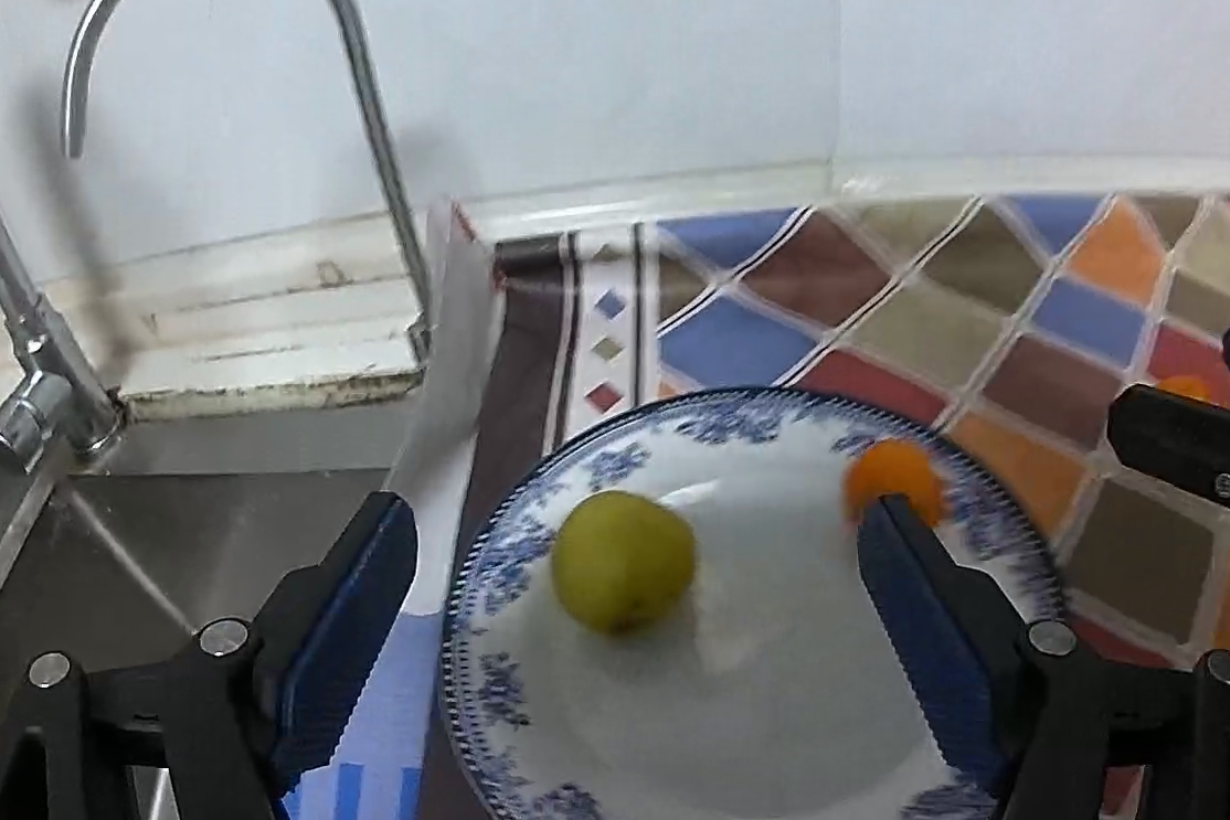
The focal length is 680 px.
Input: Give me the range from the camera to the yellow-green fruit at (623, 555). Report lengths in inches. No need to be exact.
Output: Around 8 inches.
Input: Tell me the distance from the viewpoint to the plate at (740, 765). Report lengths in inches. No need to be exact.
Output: 7 inches from the camera.
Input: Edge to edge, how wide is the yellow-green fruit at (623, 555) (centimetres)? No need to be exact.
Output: Somewhere near 4 centimetres.
